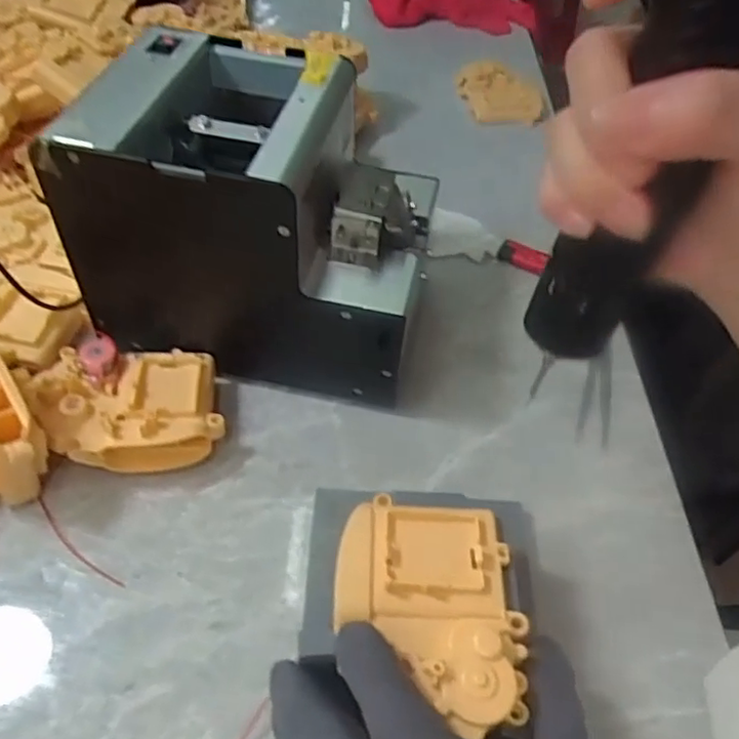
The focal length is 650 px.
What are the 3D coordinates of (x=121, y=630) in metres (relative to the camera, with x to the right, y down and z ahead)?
(-0.115, 0.121, 0.301)

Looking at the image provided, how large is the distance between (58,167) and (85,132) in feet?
0.07

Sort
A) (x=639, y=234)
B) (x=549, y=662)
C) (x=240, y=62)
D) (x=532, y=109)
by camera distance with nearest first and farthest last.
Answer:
(x=639, y=234), (x=549, y=662), (x=240, y=62), (x=532, y=109)

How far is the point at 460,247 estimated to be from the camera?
482 millimetres

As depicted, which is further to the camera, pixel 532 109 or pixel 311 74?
pixel 532 109

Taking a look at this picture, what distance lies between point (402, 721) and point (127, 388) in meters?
0.22

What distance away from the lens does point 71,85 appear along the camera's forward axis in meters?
0.46

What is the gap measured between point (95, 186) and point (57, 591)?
20.3 cm

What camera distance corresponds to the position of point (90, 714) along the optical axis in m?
0.28

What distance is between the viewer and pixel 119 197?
13.50 inches

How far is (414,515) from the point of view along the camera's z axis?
0.28 meters

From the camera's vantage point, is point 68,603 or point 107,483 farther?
point 107,483

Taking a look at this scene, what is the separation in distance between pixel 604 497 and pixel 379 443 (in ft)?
0.42

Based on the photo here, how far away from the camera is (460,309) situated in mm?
450

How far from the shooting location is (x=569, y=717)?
0.792 ft

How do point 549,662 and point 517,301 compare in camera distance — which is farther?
point 517,301

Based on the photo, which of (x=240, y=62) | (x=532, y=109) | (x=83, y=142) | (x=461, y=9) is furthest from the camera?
(x=461, y=9)

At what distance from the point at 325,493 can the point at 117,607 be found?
0.368 feet

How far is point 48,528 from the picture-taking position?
1.080 ft

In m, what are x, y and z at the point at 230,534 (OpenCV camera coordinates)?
(-0.071, 0.085, 0.335)

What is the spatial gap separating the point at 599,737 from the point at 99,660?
22.2cm

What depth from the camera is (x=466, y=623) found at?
0.25m

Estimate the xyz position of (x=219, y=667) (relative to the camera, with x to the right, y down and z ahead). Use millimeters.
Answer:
(-67, 135, 294)
